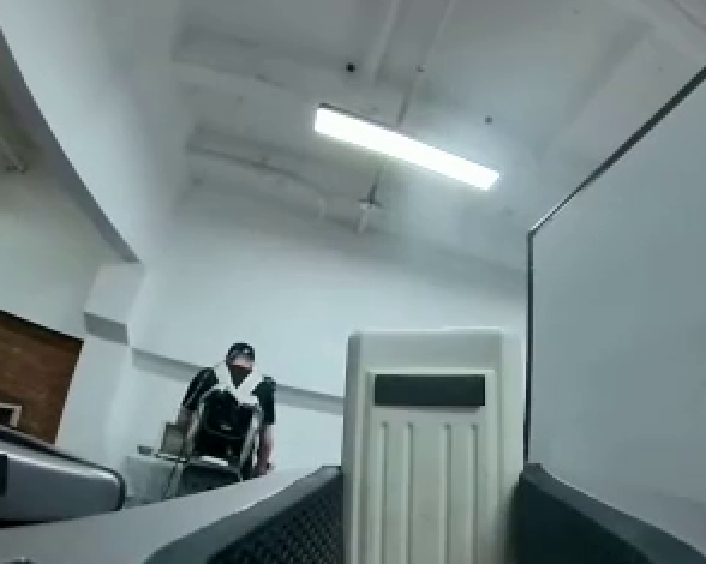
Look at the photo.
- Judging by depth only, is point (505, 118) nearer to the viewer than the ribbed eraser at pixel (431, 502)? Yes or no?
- No.
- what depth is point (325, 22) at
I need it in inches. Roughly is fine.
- Roughly 88 inches from the viewpoint.
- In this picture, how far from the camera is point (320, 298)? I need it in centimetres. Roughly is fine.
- Around 335 centimetres.
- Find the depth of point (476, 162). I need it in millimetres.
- Its depth is about 2156 millimetres.
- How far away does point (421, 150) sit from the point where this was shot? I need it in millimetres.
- 2178 millimetres from the camera.
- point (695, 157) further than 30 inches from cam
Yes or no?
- No.
